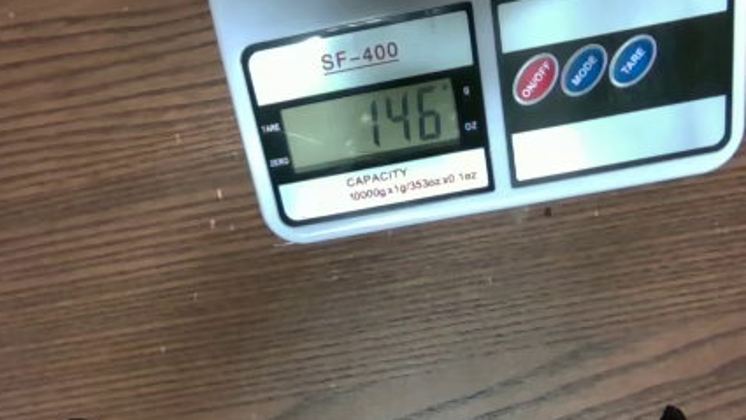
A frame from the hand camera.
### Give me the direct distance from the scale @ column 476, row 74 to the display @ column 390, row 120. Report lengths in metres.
0.029 metres

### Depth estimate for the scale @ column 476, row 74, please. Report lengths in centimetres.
16.8 centimetres

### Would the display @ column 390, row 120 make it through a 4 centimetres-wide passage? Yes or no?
yes

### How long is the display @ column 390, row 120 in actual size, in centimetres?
5.2 centimetres

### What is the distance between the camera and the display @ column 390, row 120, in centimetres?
17.3 centimetres

